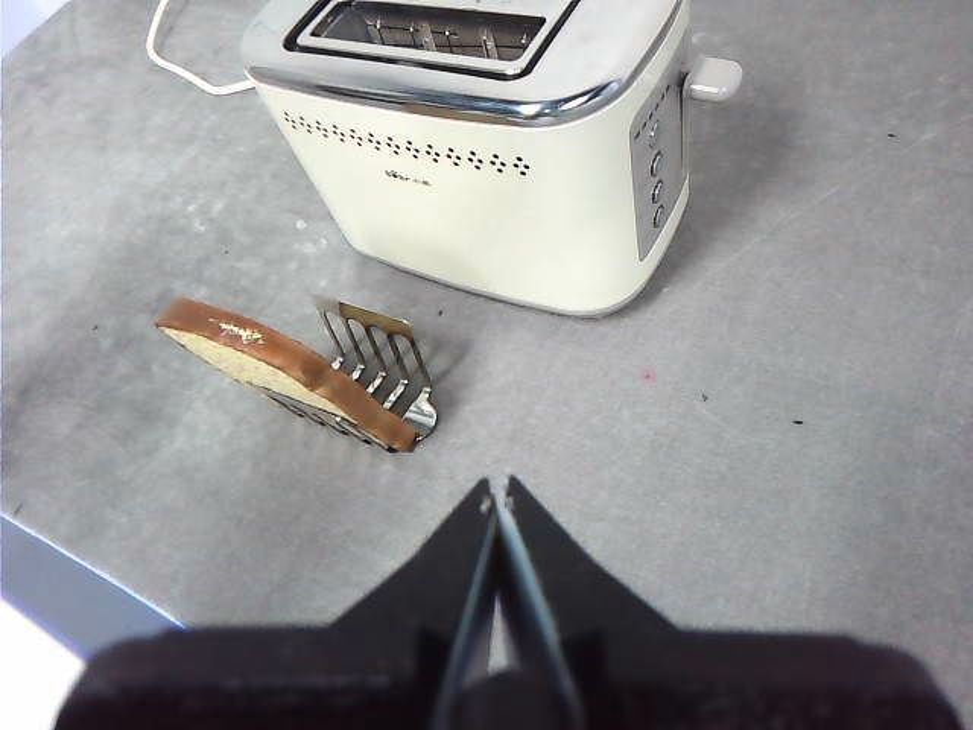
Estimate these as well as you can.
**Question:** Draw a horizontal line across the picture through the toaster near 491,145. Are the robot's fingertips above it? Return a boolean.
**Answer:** false

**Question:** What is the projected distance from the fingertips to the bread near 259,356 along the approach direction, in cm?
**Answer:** approximately 20.6 centimeters

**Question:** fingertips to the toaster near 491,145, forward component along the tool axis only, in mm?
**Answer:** approximately 261 millimeters

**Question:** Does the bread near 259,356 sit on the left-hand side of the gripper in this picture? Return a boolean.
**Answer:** true

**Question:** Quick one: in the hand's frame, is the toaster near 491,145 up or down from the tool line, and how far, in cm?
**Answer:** up by 4.9 centimeters

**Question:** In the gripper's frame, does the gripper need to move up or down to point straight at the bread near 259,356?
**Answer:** down

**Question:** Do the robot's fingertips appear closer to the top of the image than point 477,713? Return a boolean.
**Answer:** true

